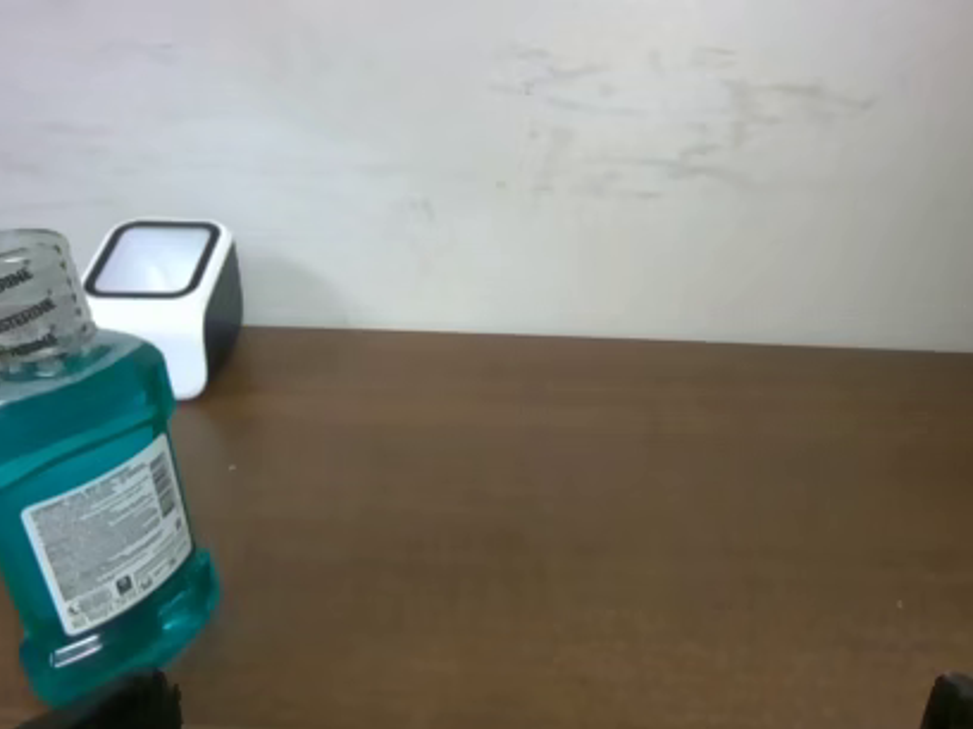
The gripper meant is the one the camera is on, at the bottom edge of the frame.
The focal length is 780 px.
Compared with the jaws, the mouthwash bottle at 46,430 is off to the left.
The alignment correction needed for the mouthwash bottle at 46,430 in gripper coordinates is 16.1 centimetres to the left and 3.2 centimetres down.
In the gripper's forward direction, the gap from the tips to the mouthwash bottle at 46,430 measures 15.1 centimetres.
